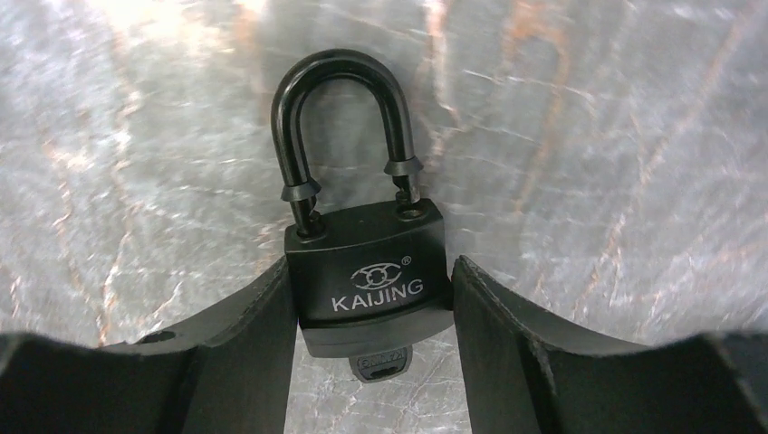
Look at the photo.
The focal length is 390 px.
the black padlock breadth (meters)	0.050
